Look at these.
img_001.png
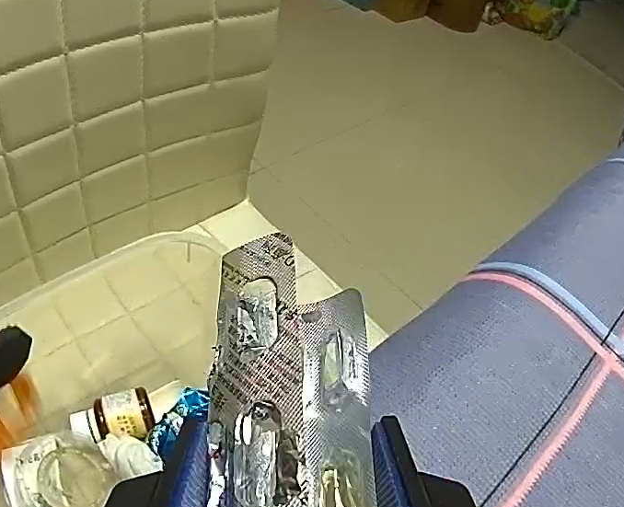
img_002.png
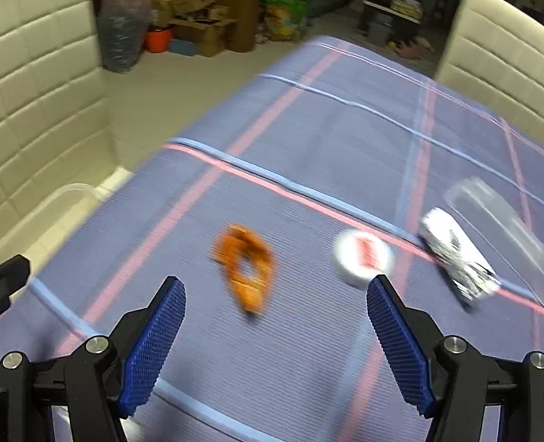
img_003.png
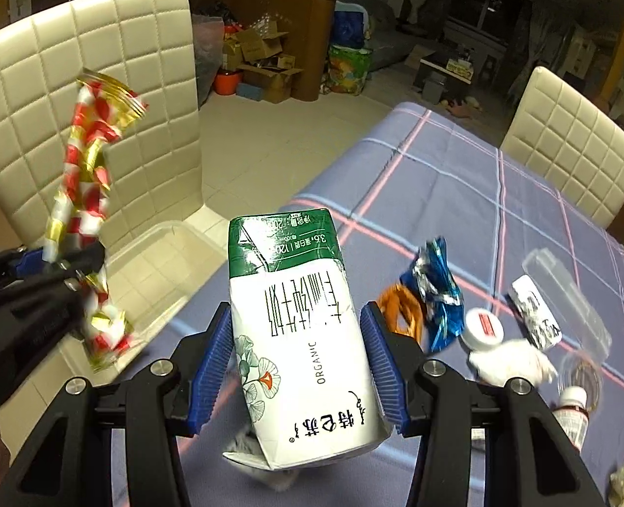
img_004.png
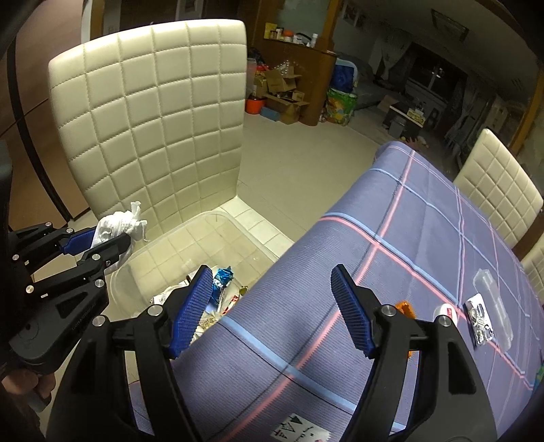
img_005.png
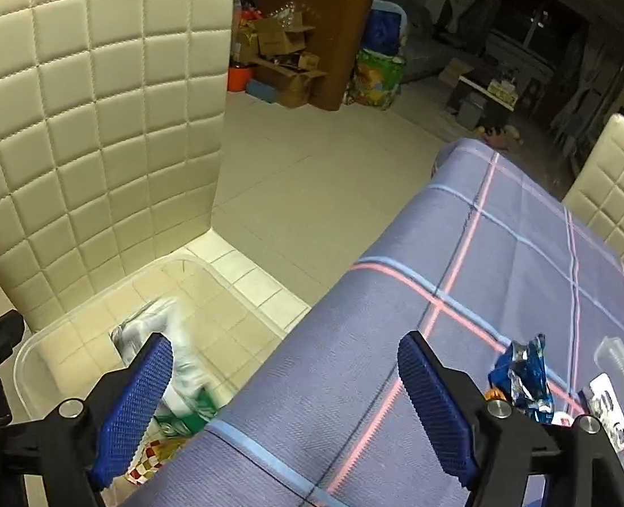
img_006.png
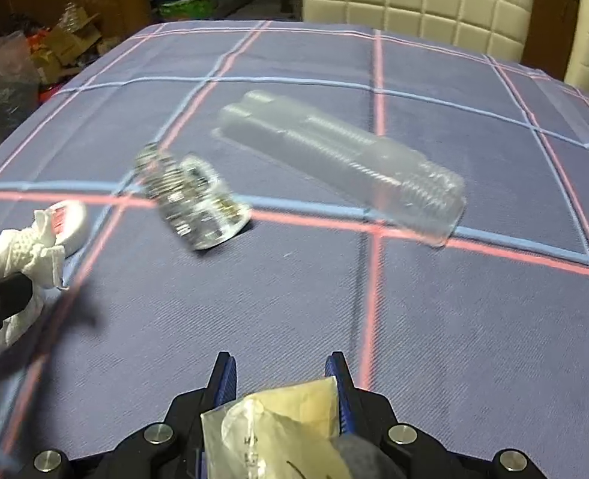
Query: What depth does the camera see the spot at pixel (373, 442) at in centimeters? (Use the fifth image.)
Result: 17.0 cm
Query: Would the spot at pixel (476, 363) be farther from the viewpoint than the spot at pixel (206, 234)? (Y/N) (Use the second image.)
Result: N
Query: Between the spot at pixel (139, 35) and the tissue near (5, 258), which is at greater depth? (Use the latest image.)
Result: the spot at pixel (139, 35)
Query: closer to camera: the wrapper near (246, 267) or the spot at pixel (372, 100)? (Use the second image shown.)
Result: the wrapper near (246, 267)
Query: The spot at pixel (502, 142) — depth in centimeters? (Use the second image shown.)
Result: 36.6 cm
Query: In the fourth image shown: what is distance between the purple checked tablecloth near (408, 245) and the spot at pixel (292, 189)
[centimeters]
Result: 122.3 cm
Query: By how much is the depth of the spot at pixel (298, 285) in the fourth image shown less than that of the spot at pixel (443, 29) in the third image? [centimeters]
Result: 406.0 cm
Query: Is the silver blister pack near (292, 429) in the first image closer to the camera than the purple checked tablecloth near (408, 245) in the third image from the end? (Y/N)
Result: Y
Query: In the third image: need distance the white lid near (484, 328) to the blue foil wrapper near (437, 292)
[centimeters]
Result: 5.3 cm
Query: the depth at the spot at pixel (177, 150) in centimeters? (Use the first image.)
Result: 52.1 cm
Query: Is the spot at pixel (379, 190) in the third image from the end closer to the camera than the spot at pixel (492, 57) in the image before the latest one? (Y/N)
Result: Y
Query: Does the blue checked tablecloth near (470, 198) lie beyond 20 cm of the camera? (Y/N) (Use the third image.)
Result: Y
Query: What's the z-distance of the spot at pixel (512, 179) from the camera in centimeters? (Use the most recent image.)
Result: 23.2 cm
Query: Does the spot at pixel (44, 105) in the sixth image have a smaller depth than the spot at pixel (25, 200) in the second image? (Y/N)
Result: Y
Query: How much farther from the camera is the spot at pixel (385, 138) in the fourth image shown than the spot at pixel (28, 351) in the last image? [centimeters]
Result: 229.8 cm
